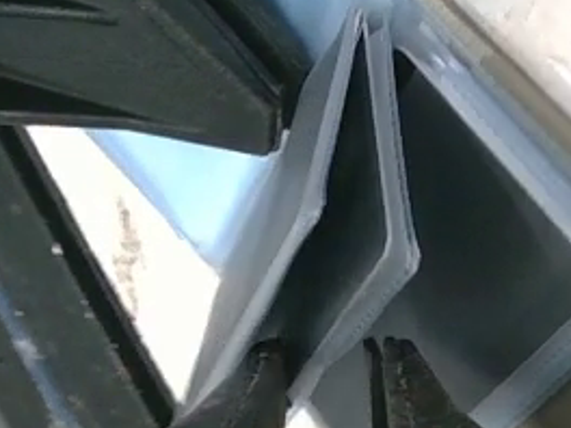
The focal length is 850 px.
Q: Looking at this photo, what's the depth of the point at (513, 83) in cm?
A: 14.1
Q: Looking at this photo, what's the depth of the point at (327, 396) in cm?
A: 20.4
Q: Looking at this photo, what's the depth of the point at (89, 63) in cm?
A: 16.1
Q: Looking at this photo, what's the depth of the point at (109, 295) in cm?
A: 29.9
